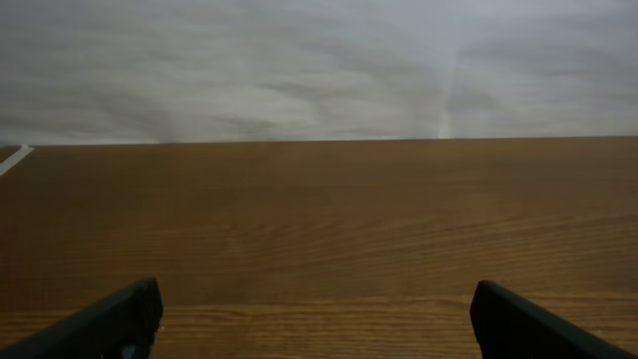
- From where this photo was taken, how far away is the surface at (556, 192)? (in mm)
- 473mm.
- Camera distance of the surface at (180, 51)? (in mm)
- 557mm.
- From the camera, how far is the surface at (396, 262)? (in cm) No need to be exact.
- 35cm.
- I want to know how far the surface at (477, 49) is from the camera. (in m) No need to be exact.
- 0.57m.
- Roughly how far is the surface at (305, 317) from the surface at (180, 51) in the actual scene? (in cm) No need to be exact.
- 49cm.
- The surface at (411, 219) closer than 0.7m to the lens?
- Yes.
